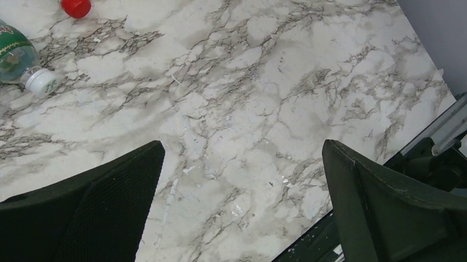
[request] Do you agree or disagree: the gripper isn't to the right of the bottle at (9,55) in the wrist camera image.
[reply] disagree
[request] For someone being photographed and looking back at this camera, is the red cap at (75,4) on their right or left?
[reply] right
